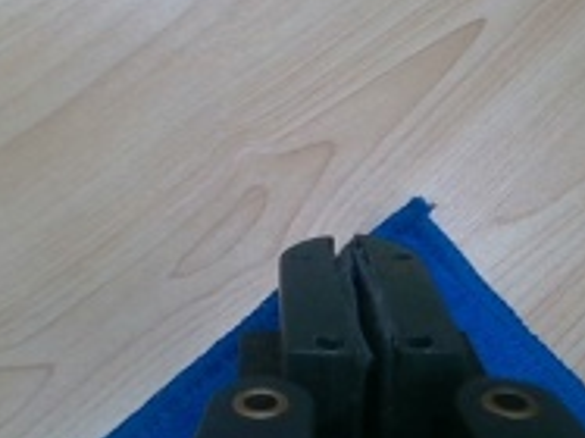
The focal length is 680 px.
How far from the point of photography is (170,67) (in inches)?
8.31

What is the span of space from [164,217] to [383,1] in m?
0.11

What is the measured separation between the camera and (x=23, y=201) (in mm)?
187

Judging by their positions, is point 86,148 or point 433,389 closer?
point 433,389

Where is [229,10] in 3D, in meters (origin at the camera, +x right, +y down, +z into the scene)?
(-0.020, -0.067, 0.223)

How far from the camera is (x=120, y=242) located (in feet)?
0.60

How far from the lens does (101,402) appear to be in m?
0.16

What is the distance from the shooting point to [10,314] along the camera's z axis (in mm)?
171

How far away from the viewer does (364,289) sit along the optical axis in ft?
0.35

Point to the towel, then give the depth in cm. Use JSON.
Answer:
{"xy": [533, 364], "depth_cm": 17.2}

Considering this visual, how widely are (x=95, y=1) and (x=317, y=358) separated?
0.584 feet

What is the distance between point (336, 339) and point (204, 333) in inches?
3.65

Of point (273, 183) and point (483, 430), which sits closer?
point (483, 430)

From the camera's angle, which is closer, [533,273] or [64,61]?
[533,273]

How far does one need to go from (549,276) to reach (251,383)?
0.13m

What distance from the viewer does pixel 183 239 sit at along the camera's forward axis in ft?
0.60

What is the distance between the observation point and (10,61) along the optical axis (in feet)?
0.68

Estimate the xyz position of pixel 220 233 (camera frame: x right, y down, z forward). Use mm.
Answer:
(-20, 4, 186)
